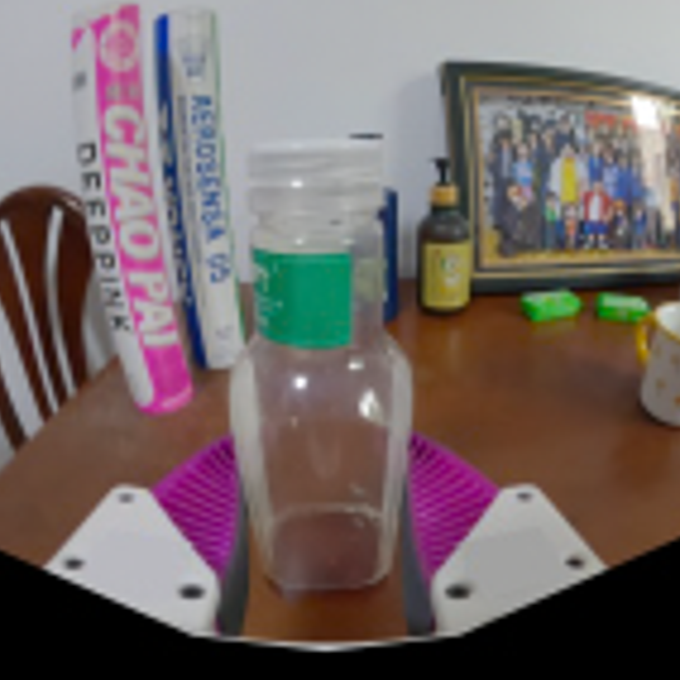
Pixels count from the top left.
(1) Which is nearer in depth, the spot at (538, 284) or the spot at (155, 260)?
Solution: The spot at (155, 260) is closer to the camera.
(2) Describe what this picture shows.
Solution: A clear, empty bottle with a green label stands between the jaws of a gripper on a brown table, with two tall tubes, a pump bottle, a framed group photo, small green packets and a mug around it.
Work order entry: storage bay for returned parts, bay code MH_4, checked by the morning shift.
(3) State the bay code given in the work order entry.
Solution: MH_4
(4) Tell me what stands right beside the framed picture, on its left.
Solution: A dark pump bottle with a yellowish label stands just left of the framed picture.
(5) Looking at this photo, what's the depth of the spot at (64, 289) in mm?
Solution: It's about 614 mm away.
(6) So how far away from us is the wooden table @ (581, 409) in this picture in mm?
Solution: It's 343 mm away.
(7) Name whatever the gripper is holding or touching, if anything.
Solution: A clear bottle is between its jaws; contact is unclear.
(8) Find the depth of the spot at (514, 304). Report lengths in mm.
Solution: It's roughly 556 mm from the lens.
